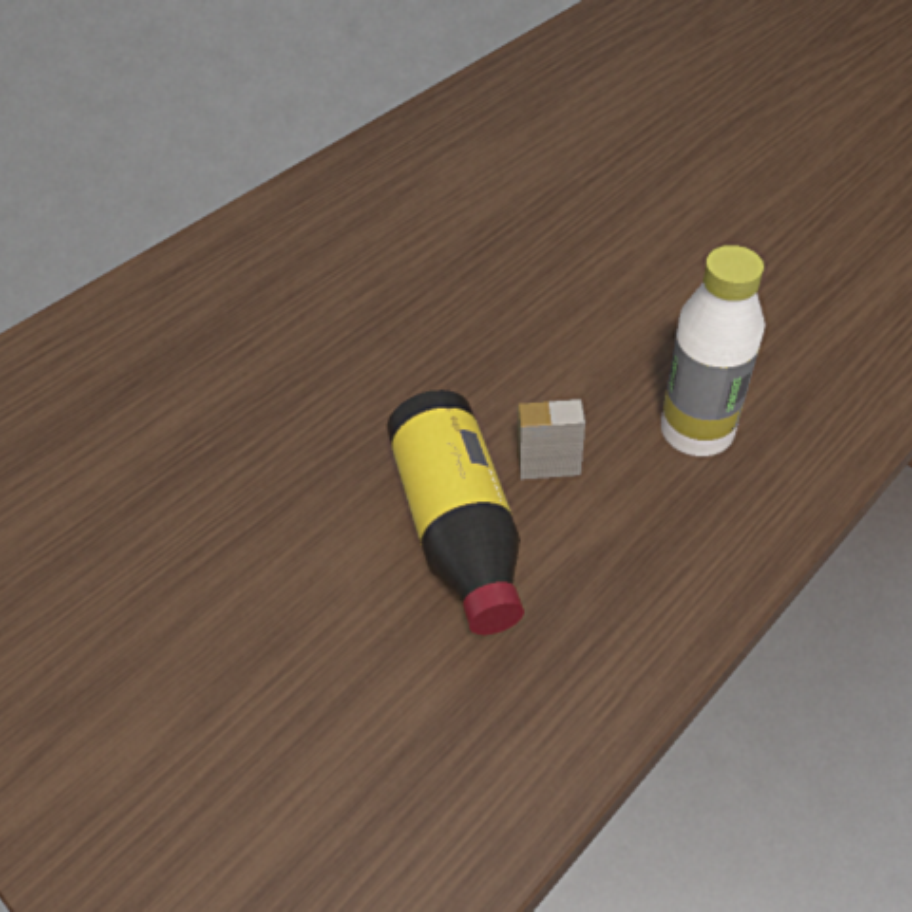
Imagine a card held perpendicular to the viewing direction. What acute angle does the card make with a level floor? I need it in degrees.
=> Approx. 38 degrees
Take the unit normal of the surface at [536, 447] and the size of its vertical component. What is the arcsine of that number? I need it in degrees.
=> Approx. 0 degrees
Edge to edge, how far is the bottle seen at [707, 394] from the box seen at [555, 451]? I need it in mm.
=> Approx. 58 millimetres
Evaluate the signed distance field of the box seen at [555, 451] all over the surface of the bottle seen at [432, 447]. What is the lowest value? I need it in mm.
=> Approx. 19 millimetres
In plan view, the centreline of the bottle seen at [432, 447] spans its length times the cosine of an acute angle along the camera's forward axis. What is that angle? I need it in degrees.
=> Approx. 12 degrees
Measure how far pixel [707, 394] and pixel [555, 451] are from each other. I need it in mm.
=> Approx. 95 millimetres
